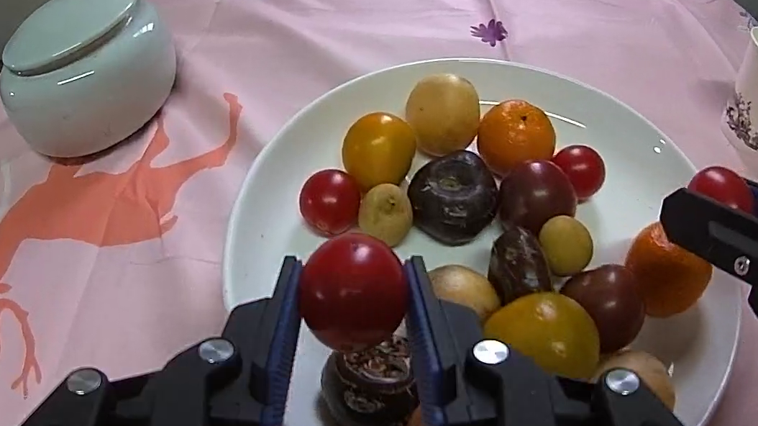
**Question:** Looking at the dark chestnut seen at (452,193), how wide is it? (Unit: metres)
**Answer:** About 0.042m.

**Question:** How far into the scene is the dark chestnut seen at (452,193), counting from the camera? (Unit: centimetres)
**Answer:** About 20.4cm.

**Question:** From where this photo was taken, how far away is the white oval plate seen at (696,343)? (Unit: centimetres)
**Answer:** About 14.7cm.

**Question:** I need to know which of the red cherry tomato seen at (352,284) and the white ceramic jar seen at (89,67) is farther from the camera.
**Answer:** The white ceramic jar.

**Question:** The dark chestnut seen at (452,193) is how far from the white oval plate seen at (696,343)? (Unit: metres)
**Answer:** About 0.147m.

